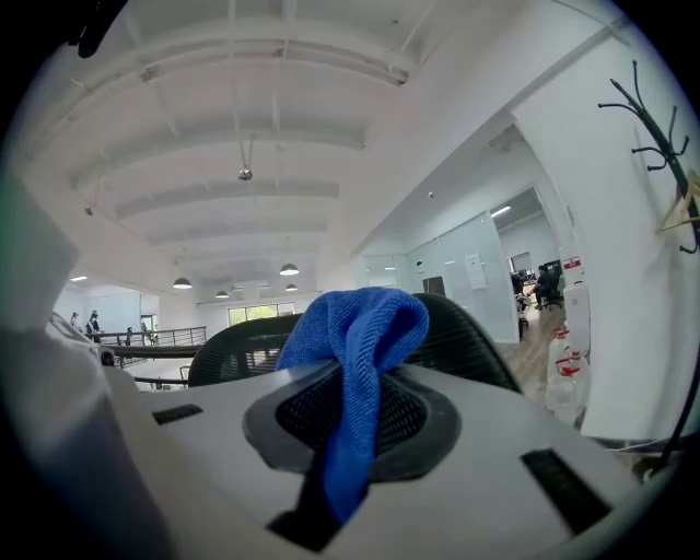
Estimate the true distance between point (342,314) and point (404,185).
Answer: 1.9 m
Estimate the true distance between point (411,173) and point (406,136).
Answer: 0.5 m
Estimate the true distance between point (327,199) and point (465,230).
Answer: 3.1 m
Camera distance of point (243,186)?
Answer: 2.7 m
Quick one: depth of point (465,230)?
Answer: 2.8 m
Point (342,314) closer than point (327,199)? Answer yes or no.
Answer: yes
From where this photo was taken, how far away is point (411,173)?
Answer: 1.5 m
